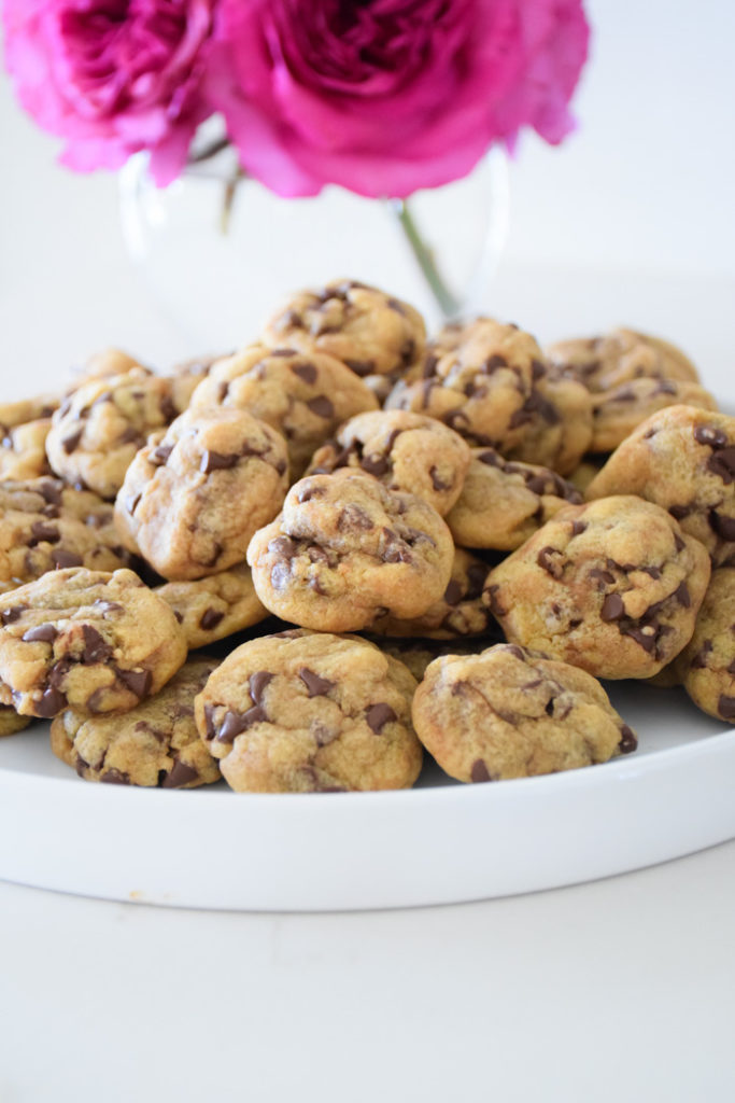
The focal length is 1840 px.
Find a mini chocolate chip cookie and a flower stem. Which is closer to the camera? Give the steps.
Mini chocolate chip cookie: at (310, 716), depth: about 36.4 cm
Flower stem: at (425, 261), depth: about 56.1 cm
Comparison: 36.4 < 56.1
Answer: mini chocolate chip cookie
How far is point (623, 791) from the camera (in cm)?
35.1
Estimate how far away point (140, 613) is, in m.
0.378
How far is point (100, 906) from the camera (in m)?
0.363
